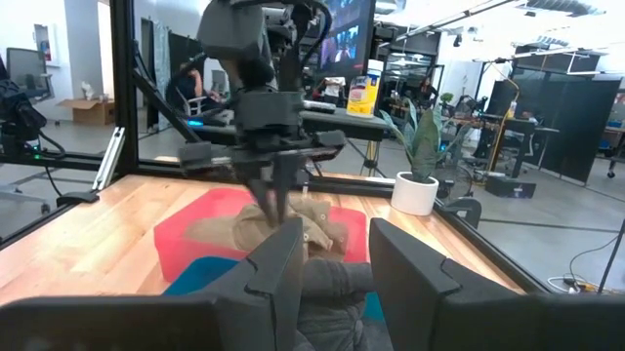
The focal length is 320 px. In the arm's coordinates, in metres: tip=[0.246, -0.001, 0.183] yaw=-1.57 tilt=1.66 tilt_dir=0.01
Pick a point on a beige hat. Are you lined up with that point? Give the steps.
Beige hat: pixel (256, 230)
Where the gripper would land if lowered vertically: below the image
Error right in the image ≈ -0.056 m
Error up in the image ≈ 0.227 m
Image right, in the arm's axes = (cos(yaw), sin(yaw)) = (cos(-1.57), sin(-1.57)) = (0.001, -1.000)
Image up, in the arm's axes = (-sin(yaw), cos(yaw)) = (1.000, 0.001)
Move = error right × image right + error up × image up = -0.056 × (0.001, -1.000) + 0.227 × (1.000, 0.001) = (0.227, 0.056) m
Target = tip + move = (0.246, -0.001) + (0.227, 0.056) = (0.473, 0.055) m
Distance to move = √(0.227² + 0.056²) = 0.234 m
Lined up (within 0.02 m)? 0.234 ≥ 0.02, so no
